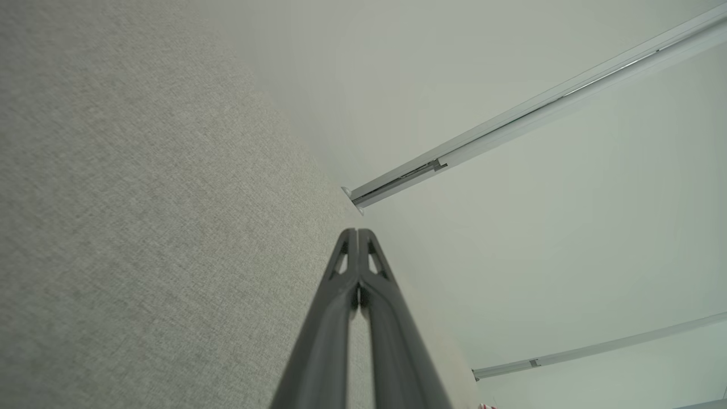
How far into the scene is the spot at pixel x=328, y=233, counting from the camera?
31.1 centimeters
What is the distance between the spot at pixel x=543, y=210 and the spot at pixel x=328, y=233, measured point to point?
69.9 centimeters
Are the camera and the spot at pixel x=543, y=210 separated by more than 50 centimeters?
Yes
